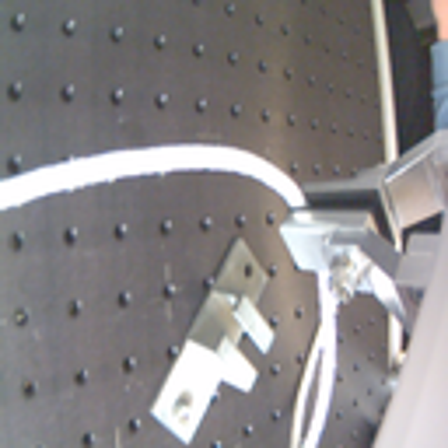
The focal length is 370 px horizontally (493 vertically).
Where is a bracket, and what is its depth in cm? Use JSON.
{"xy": [218, 341], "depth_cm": 18.5}
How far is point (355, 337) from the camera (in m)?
0.306
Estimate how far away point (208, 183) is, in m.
0.214
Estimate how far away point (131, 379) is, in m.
0.181
